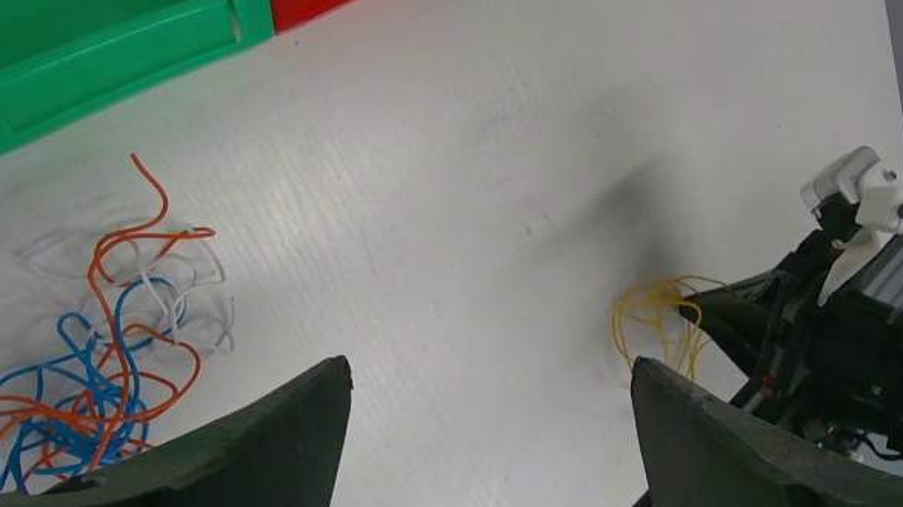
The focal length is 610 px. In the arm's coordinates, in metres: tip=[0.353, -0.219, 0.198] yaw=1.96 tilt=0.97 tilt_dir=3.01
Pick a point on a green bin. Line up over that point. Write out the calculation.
Green bin: pixel (114, 8)
Spot straight below the gripper: (277, 312)
Error right in the image ≈ -0.063 m
Error up in the image ≈ 0.130 m
Image right, in the arm's axes = (cos(yaw), sin(yaw)) = (cos(1.96), sin(1.96)) = (-0.379, 0.925)
Image up, in the arm's axes = (-sin(yaw), cos(yaw)) = (-0.925, -0.379)
Move = error right × image right + error up × image up = -0.063 × (-0.379, 0.925) + 0.130 × (-0.925, -0.379) = (-0.096, -0.108) m
Goal = tip + move = (0.353, -0.219) + (-0.096, -0.108) = (0.257, -0.327) m
Distance to move = √((-0.096)² + (-0.108)²) = 0.144 m
Lined up before moving (within 0.02 m)? 0.144 ≥ 0.02, so no
